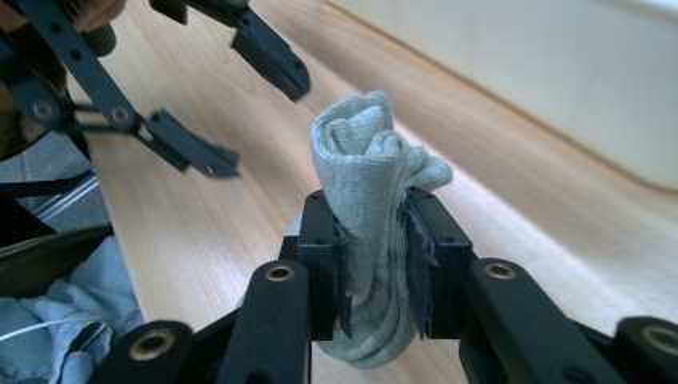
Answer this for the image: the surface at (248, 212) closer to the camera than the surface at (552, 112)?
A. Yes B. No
B. No
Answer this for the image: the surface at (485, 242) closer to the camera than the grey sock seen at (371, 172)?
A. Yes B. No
B. No
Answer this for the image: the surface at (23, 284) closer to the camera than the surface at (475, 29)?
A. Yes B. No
B. No
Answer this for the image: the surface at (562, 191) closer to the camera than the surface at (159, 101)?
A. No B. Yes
B. Yes
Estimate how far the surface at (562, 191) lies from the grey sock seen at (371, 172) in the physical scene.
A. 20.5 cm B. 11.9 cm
B. 11.9 cm
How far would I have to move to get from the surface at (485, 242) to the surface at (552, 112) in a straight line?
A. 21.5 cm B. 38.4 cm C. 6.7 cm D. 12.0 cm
C. 6.7 cm
